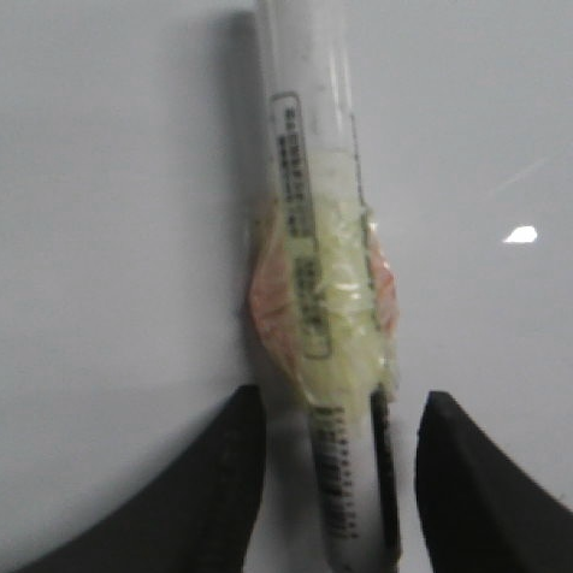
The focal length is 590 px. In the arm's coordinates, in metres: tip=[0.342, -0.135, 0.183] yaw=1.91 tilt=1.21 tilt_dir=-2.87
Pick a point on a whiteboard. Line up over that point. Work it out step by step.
Whiteboard: at (562, 119)
Where the gripper would land: (340, 433)
Gap right in the picture ~ 0.043 m
Gap up in the picture ~ 0.061 m
Picture right, in the arm's axes = (cos(yaw), sin(yaw)) = (cos(1.91), sin(1.91)) = (-0.333, 0.943)
Picture up, in the arm's axes = (-sin(yaw), cos(yaw)) = (-0.943, -0.333)
Move = gap right * picture right + gap up * picture up = 0.043 * (-0.333, 0.943) + 0.061 * (-0.943, -0.333) = (-0.072, 0.020) m
New position = tip + move = (0.342, -0.135) + (-0.072, 0.020) = (0.270, -0.115) m
Length of the move = sqrt((-0.072)**2 + 0.020**2) = 0.075 m
Lined up to begin with (within 0.02 m)? 0.075 >= 0.02, so no
